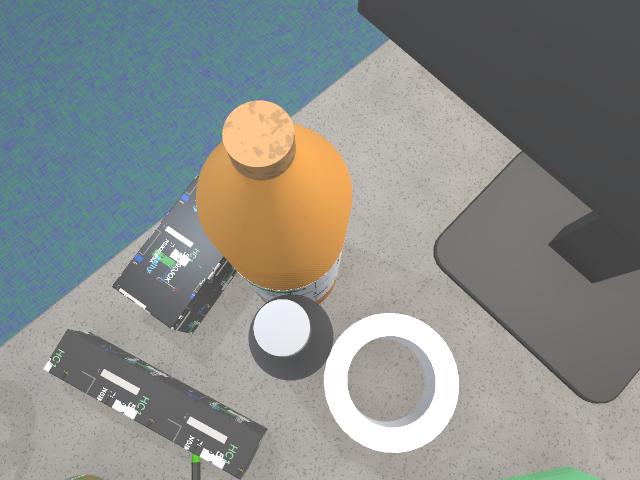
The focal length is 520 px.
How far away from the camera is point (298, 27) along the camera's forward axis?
1.343 meters

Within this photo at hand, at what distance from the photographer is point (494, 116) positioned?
1.338 ft

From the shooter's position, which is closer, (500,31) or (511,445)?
(500,31)

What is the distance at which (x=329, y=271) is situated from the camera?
0.369 metres

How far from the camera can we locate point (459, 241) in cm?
51.6

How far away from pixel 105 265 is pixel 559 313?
0.445 meters

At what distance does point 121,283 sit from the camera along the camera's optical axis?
44.1 cm

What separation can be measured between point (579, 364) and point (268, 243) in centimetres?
36.7

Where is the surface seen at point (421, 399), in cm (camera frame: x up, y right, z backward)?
(-14.9, 9.5, -48.7)

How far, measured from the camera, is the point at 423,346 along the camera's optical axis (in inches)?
17.91

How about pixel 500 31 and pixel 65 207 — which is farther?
pixel 65 207

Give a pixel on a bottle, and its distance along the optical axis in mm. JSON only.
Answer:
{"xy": [276, 203], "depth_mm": 246}

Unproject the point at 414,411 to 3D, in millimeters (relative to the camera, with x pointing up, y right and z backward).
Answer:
(-157, 87, -479)

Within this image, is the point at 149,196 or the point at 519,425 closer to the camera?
the point at 519,425

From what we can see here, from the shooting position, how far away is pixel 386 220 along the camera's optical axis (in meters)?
0.531

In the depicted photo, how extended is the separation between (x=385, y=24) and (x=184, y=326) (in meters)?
0.308

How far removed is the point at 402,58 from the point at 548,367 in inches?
13.88

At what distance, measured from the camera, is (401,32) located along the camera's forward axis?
1.371ft
